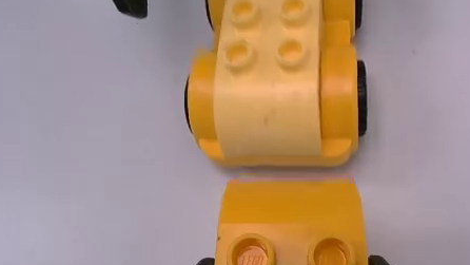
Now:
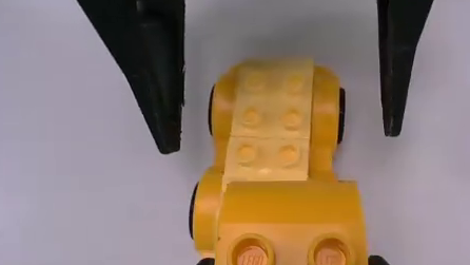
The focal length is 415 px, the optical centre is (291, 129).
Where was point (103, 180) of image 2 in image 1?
[98, 90]
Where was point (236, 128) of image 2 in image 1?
out of view
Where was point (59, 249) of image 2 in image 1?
[51, 163]
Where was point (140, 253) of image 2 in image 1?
[138, 161]
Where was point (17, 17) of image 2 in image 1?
out of view
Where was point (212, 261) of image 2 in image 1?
on the gripper
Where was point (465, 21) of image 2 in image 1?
out of view
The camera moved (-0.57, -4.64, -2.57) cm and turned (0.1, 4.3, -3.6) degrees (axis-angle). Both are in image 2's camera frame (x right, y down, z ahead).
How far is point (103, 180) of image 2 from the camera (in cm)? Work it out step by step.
Match in image 1: (98, 90)
Lens distortion: small
Corrected for the turn = (98, 90) rotated by (-0.1, -4.3, 3.6) degrees = (62, 76)
Parallax in y = 76 − 180 = -104 px
Pixels from centre = 76 − 129 = -53 px
Depth = (focal length × move down − pixels from centre × move ahead) ÷ parallax = (415 × (-4.64) − (-53) × (-2.57)) ÷ (-104) = (-1925.6 − 136.21) ÷ (-104) = -2061.81 ÷ (-104) = 19.8 cm
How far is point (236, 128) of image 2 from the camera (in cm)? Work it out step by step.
Match in image 1: out of view, so can't triangulate
Estimated depth ≈ 16.2 cm
